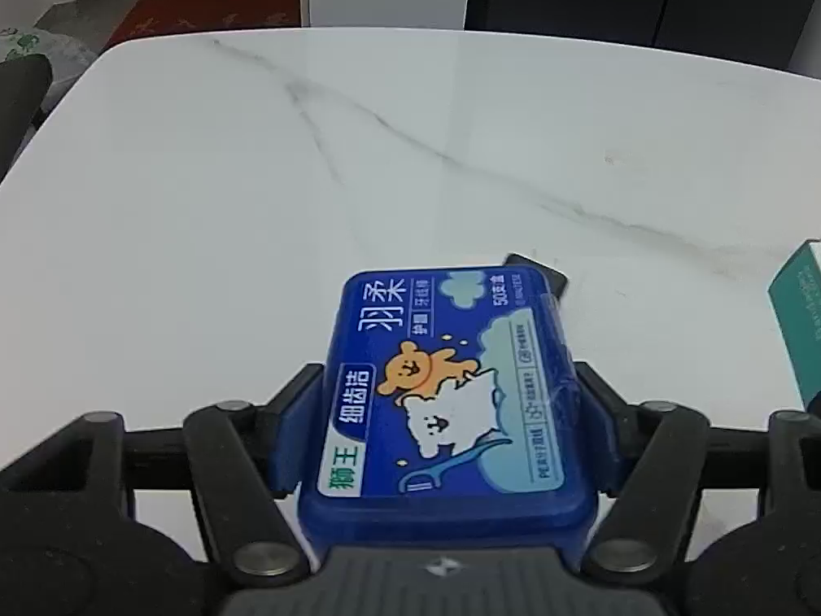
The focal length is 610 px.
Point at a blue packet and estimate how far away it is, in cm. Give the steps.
Pixel: (447, 401)
Endpoints: (320, 407), (577, 413)
Size in the image = sqrt((577 - 320)**2 + (413 - 407)**2) = 257 px
True size ~ 5.4 cm
Depth = focal length * true size / size in the image = 610 * 5.4 / 257 = 12.8 cm
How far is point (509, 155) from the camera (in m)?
0.397
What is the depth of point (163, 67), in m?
0.438
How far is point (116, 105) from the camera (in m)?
0.402
